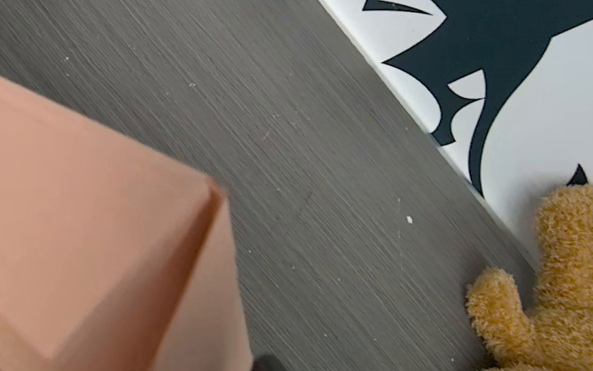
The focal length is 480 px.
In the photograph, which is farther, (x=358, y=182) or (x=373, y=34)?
(x=373, y=34)

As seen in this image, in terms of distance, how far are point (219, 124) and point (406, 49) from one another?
28.2 centimetres

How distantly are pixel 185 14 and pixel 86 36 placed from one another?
0.340ft

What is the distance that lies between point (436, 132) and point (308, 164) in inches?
9.48

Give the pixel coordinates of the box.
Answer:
(31, 193)

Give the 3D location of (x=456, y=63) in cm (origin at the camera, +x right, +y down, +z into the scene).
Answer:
(16.0, -12.7, 59.7)

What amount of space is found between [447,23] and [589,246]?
0.237 meters

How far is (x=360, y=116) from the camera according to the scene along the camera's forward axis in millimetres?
546

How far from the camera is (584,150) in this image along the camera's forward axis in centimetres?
61.9

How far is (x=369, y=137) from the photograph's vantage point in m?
0.545

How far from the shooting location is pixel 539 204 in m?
0.633

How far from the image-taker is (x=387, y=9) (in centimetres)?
57.8

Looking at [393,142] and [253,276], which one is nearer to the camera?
[253,276]

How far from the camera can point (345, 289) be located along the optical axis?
467mm

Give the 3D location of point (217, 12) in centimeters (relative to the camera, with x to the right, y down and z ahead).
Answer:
(-7.0, -15.0, 44.0)

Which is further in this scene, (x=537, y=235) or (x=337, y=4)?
(x=537, y=235)

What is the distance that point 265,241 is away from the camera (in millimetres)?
417

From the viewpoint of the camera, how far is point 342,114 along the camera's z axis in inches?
20.69
